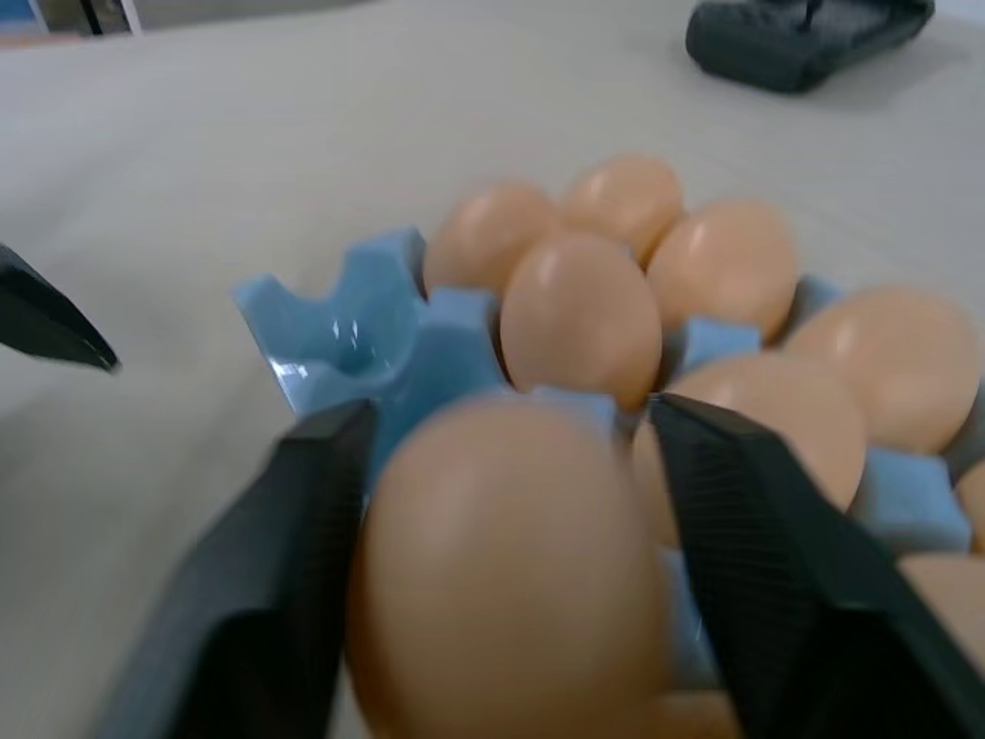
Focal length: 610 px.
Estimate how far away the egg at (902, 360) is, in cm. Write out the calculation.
Actual size ≈ 4.0 cm
Edges: (843, 299), (962, 422)
Size in the image = √((962 − 843)² + (422 − 299)²) = 171 px
Distance = focal length × actual size ÷ size in the image = 610 × 4.0 ÷ 171 = 14.3 cm
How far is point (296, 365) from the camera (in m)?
0.151
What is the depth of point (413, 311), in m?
0.177
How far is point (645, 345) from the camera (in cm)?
15.1
